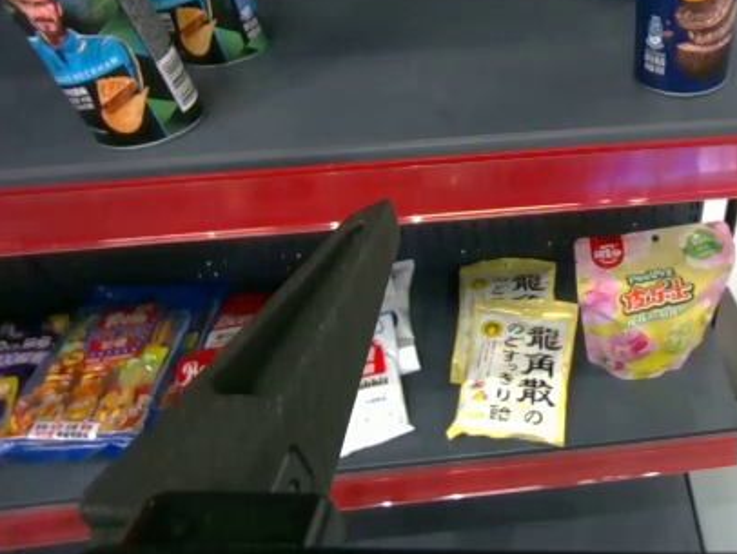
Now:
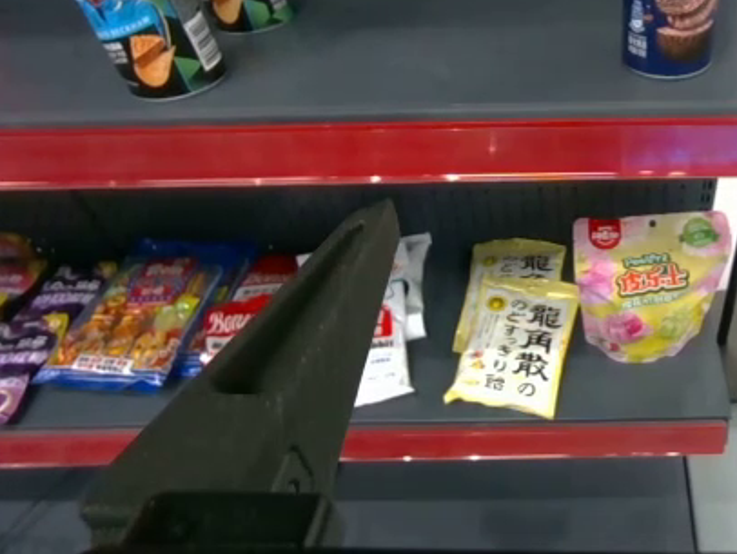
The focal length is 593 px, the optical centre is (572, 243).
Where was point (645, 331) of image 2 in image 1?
[650, 347]
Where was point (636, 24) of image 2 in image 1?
[654, 41]
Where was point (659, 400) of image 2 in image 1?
[669, 416]
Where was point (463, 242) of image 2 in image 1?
[449, 266]
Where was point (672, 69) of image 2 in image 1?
[691, 86]
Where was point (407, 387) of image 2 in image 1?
[406, 426]
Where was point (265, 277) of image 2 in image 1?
[239, 318]
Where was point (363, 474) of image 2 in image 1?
[355, 514]
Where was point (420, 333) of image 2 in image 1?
[414, 366]
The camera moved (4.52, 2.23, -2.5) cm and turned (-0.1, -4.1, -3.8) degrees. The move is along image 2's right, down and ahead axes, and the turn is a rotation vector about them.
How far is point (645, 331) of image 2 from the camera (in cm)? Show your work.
Same point in image 1: (650, 347)
Lens distortion: small
Without the rotation = (650, 347) rotated by (0.1, 4.1, 3.8) degrees = (686, 354)
Shift in x = 686 - 645 = 41 px
Pixels from centre = 686 - 572 = 114 px
Depth = (focal length * move right - pixels from centre * move ahead) / shift = (593 * 4.52 - 114 * (-2.5)) / 41 = (2680.36 - (-285)) / 41 = 2965.36 / 41 = 72.3 cm
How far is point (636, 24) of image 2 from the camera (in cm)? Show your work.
Same point in image 1: (654, 41)
Lens distortion: small
Without the rotation = (654, 41) rotated by (0.1, 4.1, 3.8) degrees = (711, 45)
Shift in x = 711 - 636 = 75 px
Pixels from centre = 711 - 572 = 139 px
Depth = (focal length * move right - pixels from centre * move ahead) / shift = (593 * 4.52 - 139 * (-2.5)) / 75 = (2680.36 - (-347.5)) / 75 = 3027.86 / 75 = 40.4 cm
